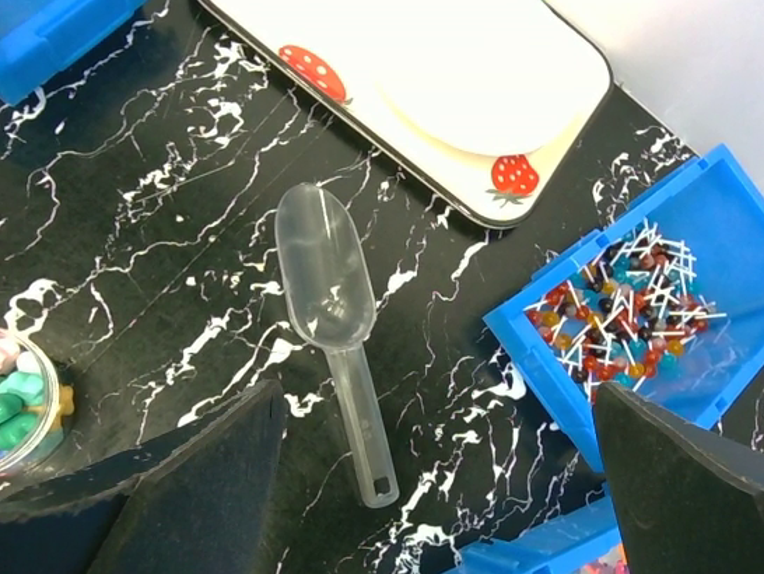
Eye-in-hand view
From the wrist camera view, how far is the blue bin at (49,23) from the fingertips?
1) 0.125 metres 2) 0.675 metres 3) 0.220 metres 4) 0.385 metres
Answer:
4) 0.385 metres
